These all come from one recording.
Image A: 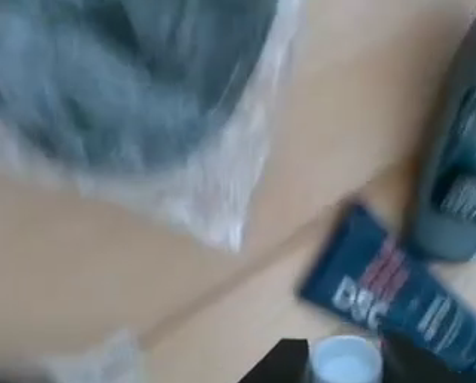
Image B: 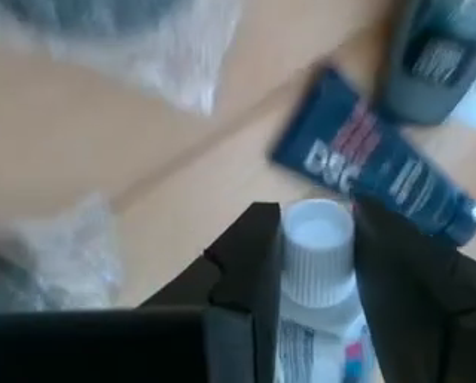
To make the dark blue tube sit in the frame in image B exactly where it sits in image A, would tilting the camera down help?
no
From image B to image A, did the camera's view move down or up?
up
